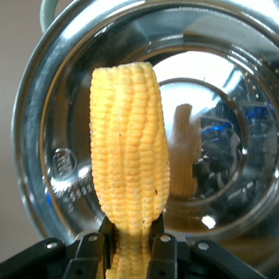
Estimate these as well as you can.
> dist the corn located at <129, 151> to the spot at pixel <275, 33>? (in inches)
About 5.3in
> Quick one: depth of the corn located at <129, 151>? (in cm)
About 11.5cm
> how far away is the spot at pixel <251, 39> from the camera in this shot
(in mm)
About 176mm
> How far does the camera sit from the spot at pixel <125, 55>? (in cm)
About 21.2cm
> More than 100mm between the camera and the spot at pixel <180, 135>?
Yes
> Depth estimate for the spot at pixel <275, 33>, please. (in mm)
About 154mm
